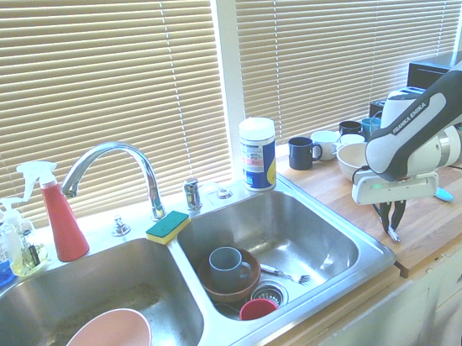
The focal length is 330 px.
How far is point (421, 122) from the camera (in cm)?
51.7
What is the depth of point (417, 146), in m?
0.54
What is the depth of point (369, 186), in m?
0.76
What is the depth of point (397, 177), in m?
0.59
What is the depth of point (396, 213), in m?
0.81
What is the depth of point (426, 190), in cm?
77.7
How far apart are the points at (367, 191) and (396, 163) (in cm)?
20.3
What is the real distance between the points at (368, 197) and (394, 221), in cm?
11.2
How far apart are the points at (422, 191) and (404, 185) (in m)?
0.05
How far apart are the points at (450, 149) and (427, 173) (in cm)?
14.7
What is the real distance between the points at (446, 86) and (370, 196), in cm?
36.3
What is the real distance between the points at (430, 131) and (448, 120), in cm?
3.2
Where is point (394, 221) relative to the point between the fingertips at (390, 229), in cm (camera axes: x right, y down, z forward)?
0.3, -2.6, -2.1
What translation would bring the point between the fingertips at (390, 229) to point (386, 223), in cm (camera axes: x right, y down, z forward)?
-1.7, -2.0, -2.3
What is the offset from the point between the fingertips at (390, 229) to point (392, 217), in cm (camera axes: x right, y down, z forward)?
0.1, -3.5, -1.3
